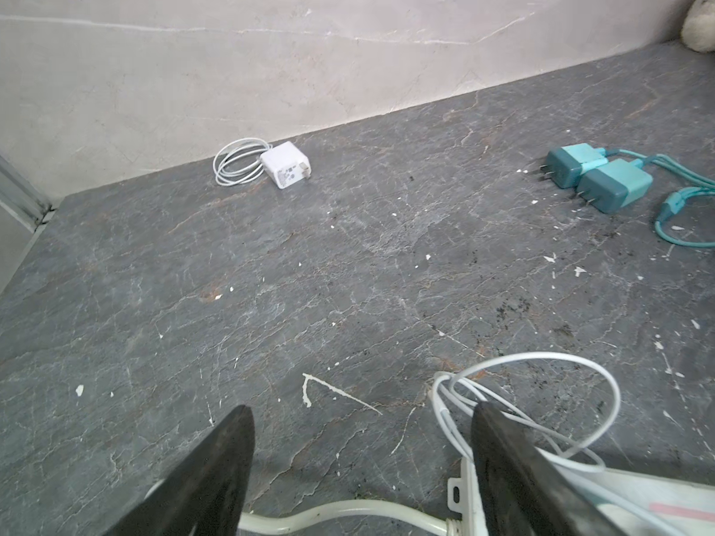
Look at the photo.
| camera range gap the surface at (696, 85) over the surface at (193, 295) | 3.7 inches |
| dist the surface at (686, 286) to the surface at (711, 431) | 4.4 inches |
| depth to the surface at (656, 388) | 8.1 inches |
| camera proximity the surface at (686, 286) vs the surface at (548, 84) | the surface at (686, 286) |
